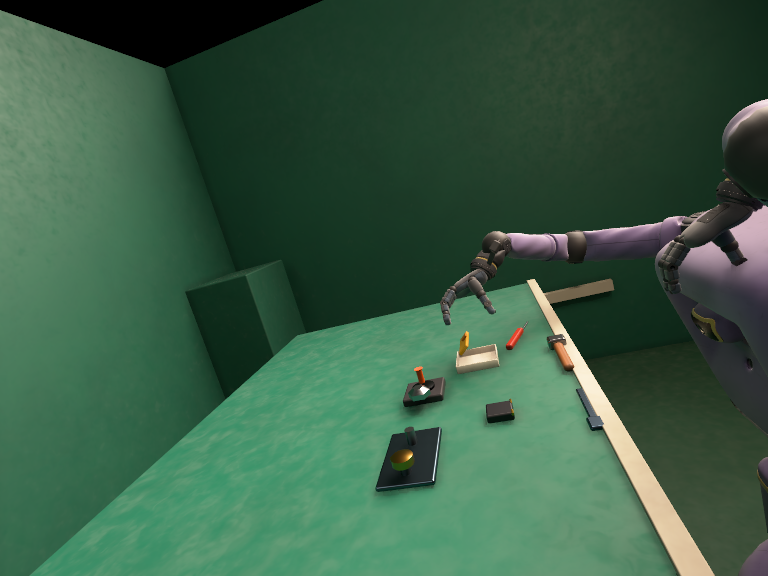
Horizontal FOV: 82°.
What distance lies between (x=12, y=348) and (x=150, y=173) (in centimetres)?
123.2

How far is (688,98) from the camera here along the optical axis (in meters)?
2.321

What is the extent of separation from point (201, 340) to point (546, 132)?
2281mm

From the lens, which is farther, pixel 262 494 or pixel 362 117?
pixel 362 117

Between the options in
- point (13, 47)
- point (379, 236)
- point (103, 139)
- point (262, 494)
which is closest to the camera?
point (262, 494)

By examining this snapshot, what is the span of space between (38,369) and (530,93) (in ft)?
8.628

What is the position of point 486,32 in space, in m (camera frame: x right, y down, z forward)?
(0.559, -1.394, 2.427)

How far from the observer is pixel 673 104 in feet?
7.679

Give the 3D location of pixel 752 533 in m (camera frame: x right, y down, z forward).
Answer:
(1.119, 0.745, 1.351)

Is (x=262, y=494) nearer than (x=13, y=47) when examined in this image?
Yes

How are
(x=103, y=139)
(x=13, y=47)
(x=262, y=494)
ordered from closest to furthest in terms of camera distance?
(x=262, y=494), (x=13, y=47), (x=103, y=139)

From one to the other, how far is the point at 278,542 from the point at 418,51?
254.8 cm

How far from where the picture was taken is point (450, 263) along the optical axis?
276.4cm

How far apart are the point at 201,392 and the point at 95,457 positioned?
695mm

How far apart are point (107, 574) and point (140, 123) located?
2434 millimetres

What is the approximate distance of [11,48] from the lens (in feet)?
6.066

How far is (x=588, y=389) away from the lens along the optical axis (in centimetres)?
81.8

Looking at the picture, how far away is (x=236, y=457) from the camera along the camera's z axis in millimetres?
973

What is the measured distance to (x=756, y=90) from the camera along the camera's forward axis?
88.89 inches

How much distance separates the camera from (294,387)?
1.301 metres

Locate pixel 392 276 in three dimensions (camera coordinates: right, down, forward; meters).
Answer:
(0.055, -0.074, 2.855)

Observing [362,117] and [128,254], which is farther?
[362,117]

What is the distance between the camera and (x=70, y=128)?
2.036 metres
